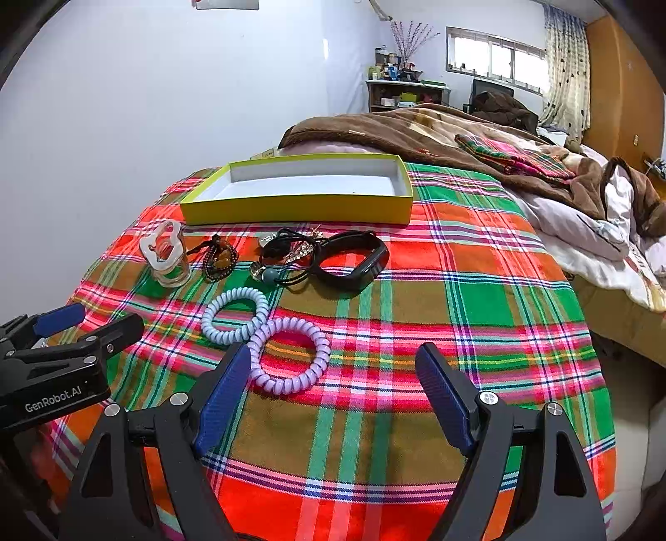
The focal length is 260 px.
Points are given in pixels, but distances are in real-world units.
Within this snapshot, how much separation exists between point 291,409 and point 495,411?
105 millimetres

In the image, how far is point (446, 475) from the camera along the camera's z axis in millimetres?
94

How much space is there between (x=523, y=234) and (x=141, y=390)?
401 millimetres

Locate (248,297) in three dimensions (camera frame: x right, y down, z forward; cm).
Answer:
(-6.4, 1.4, 19.0)

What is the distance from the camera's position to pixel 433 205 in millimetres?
283

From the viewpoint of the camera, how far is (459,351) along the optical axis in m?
0.149

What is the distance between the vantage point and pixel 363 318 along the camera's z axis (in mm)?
176

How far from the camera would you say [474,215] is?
10.61 inches

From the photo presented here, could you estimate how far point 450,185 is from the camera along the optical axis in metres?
0.335

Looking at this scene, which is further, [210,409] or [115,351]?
[115,351]

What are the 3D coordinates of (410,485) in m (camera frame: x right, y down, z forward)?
(0.040, 0.104, 0.094)

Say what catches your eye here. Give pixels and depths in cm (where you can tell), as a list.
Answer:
- clear chunky bangle (167, 254)
- empty yellow-green box (300, 208): 25.9 cm
- dark bead bracelet (219, 258)
- shelf (404, 92): 184.4 cm
- pale blue spiral tie (237, 316)
- black wristband (354, 262)

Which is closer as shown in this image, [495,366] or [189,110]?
[495,366]

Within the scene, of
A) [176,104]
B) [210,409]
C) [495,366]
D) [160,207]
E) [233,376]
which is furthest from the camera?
[176,104]

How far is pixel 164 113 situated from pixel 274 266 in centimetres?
100.1

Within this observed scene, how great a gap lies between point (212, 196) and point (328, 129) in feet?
1.213

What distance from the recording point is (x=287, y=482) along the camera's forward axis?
3.85 inches

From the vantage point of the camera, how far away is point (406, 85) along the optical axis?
1742 mm
